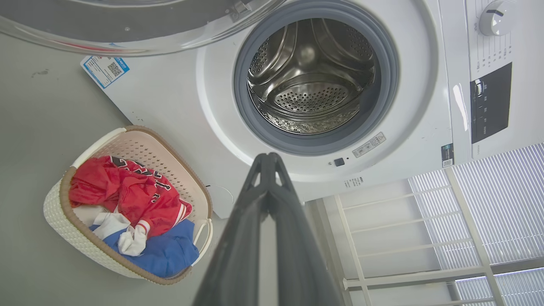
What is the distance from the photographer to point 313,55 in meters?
0.760

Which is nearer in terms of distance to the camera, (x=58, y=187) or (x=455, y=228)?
(x=58, y=187)

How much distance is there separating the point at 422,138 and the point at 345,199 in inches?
67.12

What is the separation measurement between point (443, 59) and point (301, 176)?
400mm

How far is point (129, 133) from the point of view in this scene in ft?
1.424

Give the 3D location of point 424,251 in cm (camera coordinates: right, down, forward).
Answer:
(132.1, 90.2, 173.1)

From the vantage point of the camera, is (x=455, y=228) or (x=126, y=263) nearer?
(x=126, y=263)

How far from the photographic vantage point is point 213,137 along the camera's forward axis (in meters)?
0.538

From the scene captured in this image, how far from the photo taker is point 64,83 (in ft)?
1.533

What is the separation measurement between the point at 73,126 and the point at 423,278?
242.1 centimetres

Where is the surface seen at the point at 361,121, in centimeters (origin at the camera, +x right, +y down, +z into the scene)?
(21.2, -5.9, 48.3)

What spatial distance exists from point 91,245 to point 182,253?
15.4 centimetres

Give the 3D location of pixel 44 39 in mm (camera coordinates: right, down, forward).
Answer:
(-211, -100, 180)

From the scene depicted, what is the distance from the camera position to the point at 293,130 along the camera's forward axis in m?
0.566

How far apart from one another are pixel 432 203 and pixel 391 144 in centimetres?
174.4

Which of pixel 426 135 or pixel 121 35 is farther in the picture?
pixel 426 135

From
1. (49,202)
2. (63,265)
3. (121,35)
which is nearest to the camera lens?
(121,35)

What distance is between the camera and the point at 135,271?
0.345m

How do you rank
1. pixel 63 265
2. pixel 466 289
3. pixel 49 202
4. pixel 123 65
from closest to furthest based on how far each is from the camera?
pixel 49 202
pixel 63 265
pixel 123 65
pixel 466 289

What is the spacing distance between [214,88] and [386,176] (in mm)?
477

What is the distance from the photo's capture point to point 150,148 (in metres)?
0.492

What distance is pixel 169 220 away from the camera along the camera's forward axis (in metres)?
0.456

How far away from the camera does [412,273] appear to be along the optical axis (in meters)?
1.739
